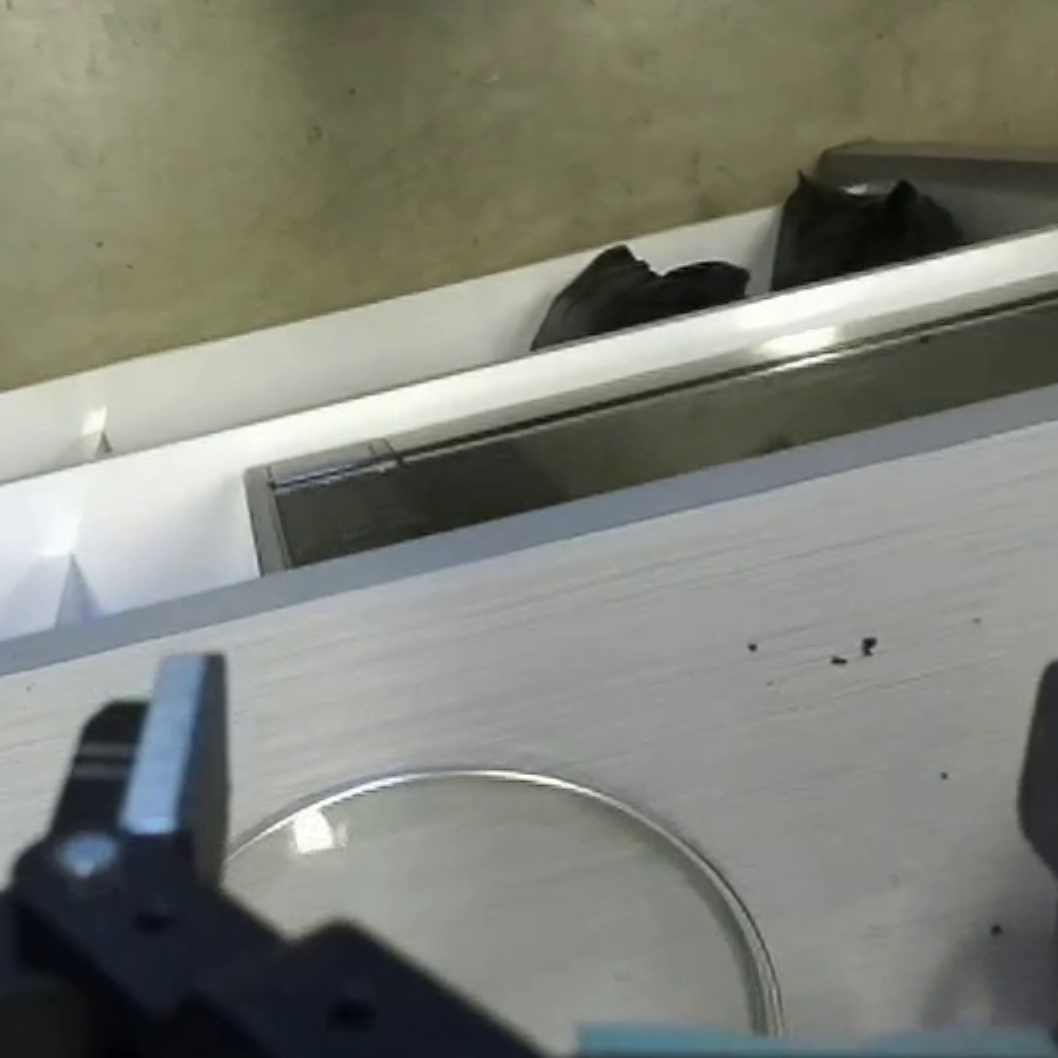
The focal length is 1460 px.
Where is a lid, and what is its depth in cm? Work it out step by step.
Pixel: (510, 875)
Edge pixels: (309, 803), (780, 1013)
Apparent size = √((780 − 309)² + (1013 − 803)²) = 516 px
Actual size ≈ 19.5 cm
Distance from the camera = focal length × actual size ÷ apparent size = 1460 × 19.5 ÷ 516 = 55.2 cm
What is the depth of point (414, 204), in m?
1.425
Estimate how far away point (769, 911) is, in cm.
53.8
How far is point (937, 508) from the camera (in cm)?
50.6
